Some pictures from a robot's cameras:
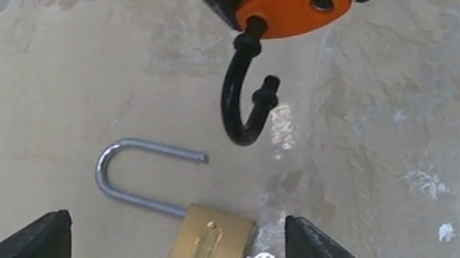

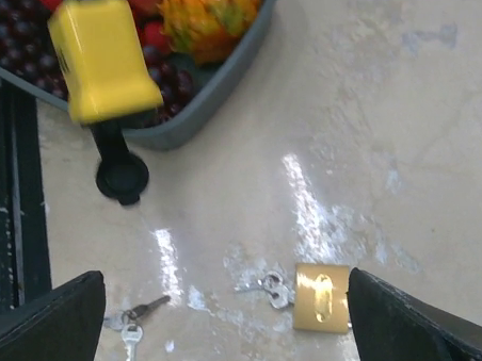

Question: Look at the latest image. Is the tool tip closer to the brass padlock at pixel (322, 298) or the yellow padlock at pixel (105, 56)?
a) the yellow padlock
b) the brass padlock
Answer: a) the yellow padlock

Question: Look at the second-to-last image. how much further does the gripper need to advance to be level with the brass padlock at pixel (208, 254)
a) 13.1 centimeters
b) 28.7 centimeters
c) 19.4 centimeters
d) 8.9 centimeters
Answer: d) 8.9 centimeters

